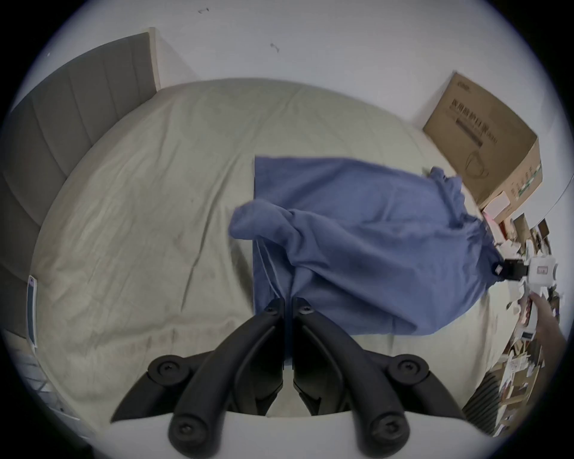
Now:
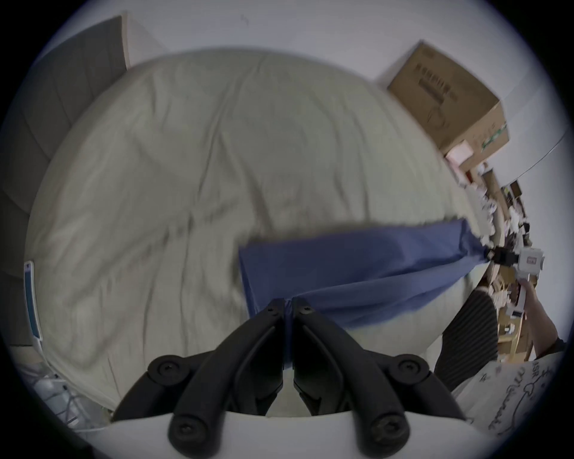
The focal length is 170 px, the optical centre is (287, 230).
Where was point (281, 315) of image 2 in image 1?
on the gripper
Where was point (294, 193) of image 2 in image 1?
hidden
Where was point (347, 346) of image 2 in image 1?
on the gripper
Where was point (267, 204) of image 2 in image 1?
hidden
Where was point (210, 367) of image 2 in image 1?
on the gripper
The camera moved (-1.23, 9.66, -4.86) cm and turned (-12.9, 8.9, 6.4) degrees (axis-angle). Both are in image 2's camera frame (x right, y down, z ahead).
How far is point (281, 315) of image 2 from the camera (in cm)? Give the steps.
In image 1: it moves with the camera, so can't triangulate
Depth ≈ 8.4 cm
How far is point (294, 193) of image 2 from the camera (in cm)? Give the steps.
In image 1: hidden, so can't triangulate
Depth ≈ 22.0 cm
